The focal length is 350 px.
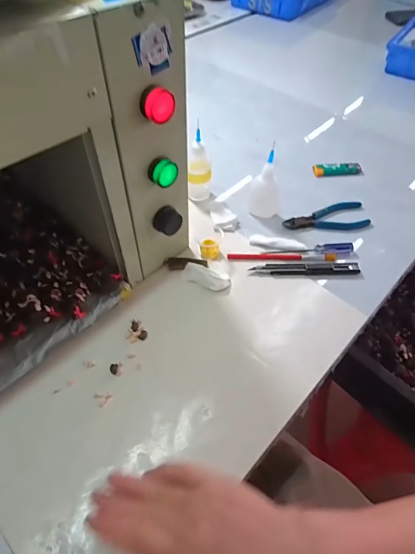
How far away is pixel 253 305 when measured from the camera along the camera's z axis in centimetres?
42.9

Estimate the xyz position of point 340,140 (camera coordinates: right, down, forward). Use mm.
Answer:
(235, -242, 619)

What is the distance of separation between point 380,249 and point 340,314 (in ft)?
0.43

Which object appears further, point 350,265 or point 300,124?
point 300,124

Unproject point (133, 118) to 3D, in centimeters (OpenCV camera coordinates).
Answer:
(-6.3, -13.3, 29.5)

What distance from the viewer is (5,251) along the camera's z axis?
43.0 cm

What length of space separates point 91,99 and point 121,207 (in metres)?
0.11

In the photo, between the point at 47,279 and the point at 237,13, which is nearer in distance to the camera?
the point at 47,279

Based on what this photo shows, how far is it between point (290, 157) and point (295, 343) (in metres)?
0.36

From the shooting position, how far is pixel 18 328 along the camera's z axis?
36.4 centimetres

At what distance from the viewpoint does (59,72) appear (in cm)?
23.4

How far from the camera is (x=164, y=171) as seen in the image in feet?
1.13

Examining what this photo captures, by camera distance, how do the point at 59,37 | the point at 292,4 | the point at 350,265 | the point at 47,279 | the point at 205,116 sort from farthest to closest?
the point at 292,4 → the point at 205,116 → the point at 350,265 → the point at 47,279 → the point at 59,37

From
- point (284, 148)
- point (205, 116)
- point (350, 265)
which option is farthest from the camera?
point (205, 116)

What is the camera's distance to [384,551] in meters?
0.25

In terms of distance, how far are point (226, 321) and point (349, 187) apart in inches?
12.59

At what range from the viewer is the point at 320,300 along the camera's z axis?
433mm

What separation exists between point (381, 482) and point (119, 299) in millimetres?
622

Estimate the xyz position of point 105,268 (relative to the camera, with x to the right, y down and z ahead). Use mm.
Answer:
(-122, -10, 421)

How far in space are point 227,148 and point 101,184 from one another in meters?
0.42

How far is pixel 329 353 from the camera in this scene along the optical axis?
39.9 cm

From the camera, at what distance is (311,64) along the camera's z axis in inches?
43.74
